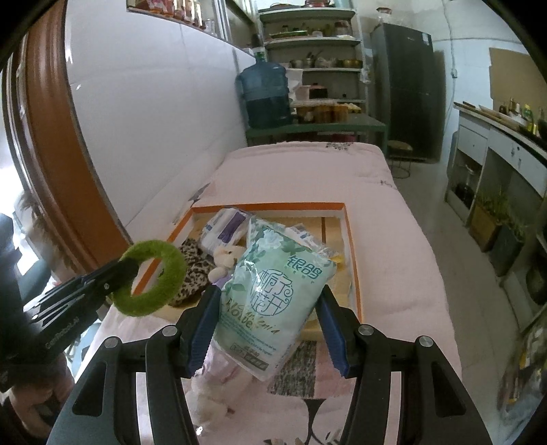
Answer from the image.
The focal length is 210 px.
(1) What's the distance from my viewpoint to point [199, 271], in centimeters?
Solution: 27.2cm
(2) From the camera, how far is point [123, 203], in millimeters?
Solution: 326mm
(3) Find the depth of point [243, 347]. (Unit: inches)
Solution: 3.8in
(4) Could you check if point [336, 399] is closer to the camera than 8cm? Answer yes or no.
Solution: no
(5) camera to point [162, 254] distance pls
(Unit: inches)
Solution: 6.3in
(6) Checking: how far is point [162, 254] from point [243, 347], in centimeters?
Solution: 10.6cm
